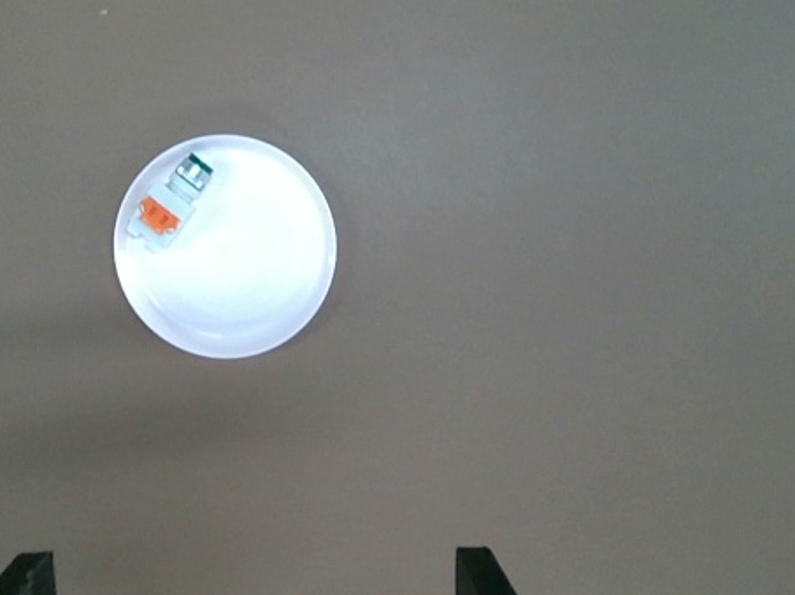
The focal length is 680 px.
[INFO] offset from gripper axis to the plate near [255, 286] (m; count right and up as positive): (-0.023, +0.035)
[INFO] TCP to the plate along tool axis (m): 0.420
